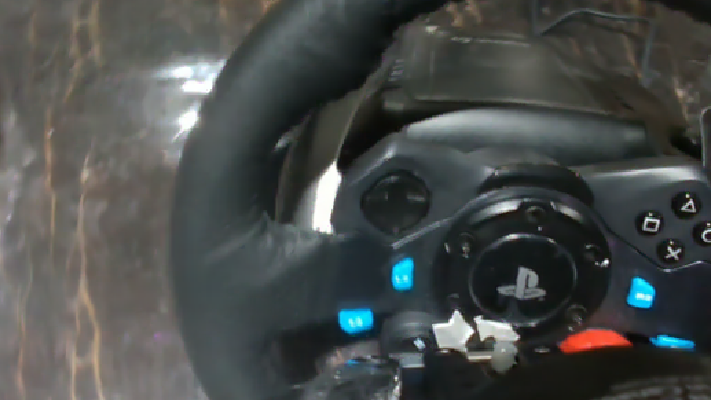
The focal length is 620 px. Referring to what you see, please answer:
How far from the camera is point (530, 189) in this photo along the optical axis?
0.236 meters

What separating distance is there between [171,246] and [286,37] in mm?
91

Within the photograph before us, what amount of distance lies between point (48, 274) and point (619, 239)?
0.349m

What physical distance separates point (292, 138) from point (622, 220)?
0.424ft

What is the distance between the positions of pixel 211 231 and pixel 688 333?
0.643 ft

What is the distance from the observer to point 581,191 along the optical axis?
0.236 metres

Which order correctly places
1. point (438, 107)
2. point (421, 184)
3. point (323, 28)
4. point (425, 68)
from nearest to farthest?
point (323, 28) < point (421, 184) < point (438, 107) < point (425, 68)

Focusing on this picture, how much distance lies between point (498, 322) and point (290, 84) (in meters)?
0.128

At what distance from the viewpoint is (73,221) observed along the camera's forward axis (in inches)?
16.76

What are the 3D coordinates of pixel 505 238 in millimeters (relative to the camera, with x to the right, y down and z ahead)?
(58, 15, 239)

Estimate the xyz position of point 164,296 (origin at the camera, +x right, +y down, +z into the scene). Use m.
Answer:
(-0.124, 0.063, 0.408)

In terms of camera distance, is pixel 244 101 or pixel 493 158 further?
pixel 493 158

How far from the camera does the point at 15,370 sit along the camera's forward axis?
0.388 m

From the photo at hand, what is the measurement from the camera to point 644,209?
23.5 cm

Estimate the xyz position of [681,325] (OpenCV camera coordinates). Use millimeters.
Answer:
(133, 51, 254)

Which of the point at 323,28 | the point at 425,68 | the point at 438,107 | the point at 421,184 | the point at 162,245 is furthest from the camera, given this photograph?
the point at 162,245

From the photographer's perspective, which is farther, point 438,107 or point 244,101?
point 438,107

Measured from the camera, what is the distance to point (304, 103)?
0.208 m

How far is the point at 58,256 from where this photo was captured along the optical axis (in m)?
0.417

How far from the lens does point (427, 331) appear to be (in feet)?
0.844

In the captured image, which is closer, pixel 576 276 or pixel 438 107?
pixel 576 276

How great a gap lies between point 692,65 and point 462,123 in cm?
29.8

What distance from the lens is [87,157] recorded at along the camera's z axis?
0.444 meters
